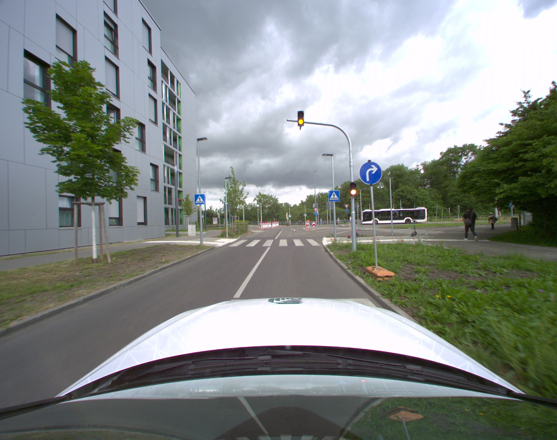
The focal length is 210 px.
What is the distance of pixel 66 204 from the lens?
434 inches

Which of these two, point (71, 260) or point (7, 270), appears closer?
point (7, 270)

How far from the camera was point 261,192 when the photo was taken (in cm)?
7110

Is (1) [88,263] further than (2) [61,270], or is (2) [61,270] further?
(1) [88,263]

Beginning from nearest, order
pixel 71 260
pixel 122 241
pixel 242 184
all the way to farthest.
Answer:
pixel 71 260 < pixel 122 241 < pixel 242 184

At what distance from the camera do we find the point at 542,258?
5.18 metres

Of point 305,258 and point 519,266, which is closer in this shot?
point 519,266

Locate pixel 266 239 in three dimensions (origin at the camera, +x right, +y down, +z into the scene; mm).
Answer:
(-1297, 1629, 16991)

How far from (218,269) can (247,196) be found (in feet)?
57.3

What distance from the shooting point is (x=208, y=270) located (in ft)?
21.7

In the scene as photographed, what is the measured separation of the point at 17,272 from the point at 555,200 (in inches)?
805

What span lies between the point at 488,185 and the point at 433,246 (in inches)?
214

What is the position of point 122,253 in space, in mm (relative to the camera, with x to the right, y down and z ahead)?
(-6456, 1396, 8391)

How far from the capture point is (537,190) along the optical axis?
7696mm

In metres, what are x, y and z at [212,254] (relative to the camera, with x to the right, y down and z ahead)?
(-3.18, 1.61, 9.44)

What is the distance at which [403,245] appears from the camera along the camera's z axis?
9.55 metres

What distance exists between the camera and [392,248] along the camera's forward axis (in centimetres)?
907

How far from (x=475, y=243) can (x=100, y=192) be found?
15.3 meters

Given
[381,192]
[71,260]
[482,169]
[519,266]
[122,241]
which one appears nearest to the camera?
[519,266]

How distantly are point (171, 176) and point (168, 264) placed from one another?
99.7 ft

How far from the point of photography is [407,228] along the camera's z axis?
26.4 m

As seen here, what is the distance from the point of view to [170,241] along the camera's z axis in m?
13.6

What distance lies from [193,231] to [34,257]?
460 inches
